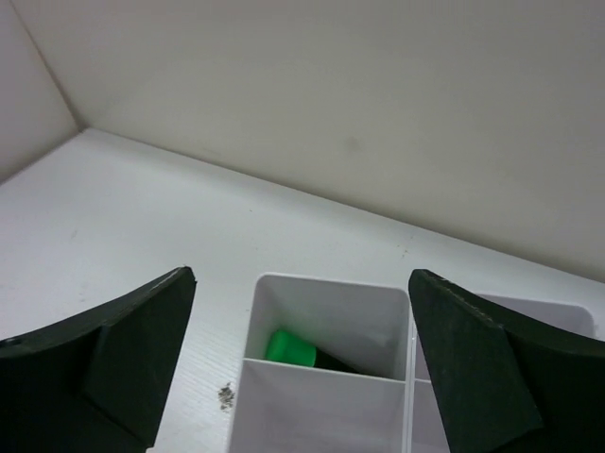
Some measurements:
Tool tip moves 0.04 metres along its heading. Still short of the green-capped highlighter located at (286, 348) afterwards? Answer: no
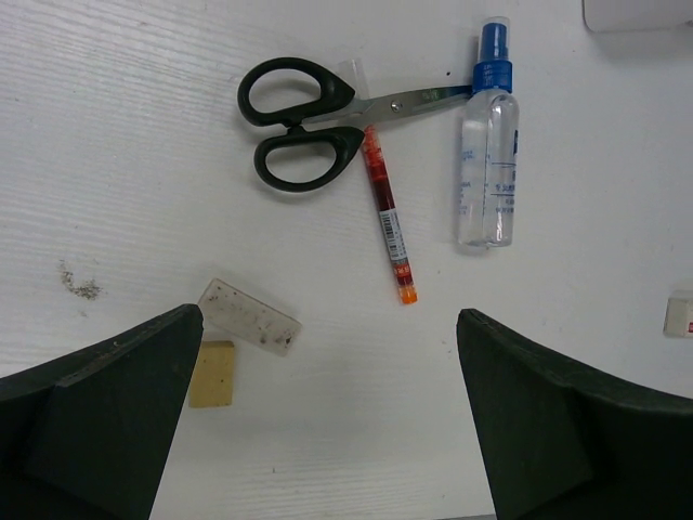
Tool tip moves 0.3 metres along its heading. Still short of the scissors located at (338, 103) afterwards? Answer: no
